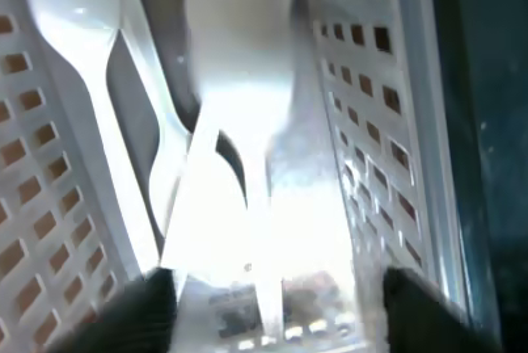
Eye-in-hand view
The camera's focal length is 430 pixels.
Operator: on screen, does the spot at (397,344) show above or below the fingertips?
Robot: below
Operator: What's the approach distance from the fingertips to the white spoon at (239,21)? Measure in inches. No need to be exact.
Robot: 4 inches
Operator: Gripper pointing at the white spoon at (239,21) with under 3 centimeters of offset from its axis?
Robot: no
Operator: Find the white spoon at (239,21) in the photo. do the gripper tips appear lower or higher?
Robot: lower
